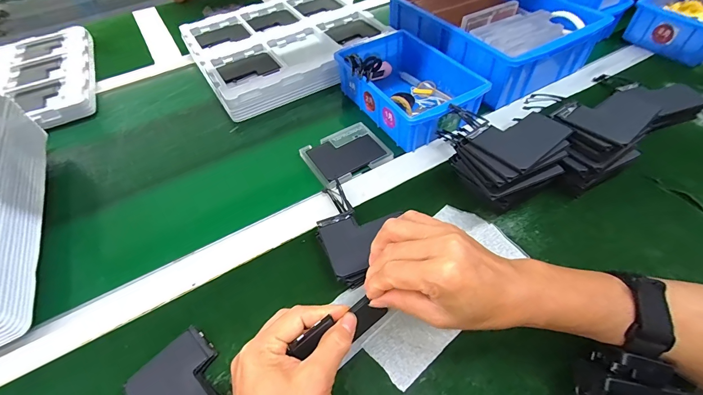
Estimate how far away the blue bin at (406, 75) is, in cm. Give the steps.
Edge pixels: (343, 48), (436, 139)
True span ≈ 19.0 cm
Span in pixels = sqrt((436 - 343)^2 + (139 - 48)^2) = 130 px
Focal length ≈ 330 px
Depth = focal length * true span / span in pixels = 330 * 19.0 / 130 = 48.2 cm
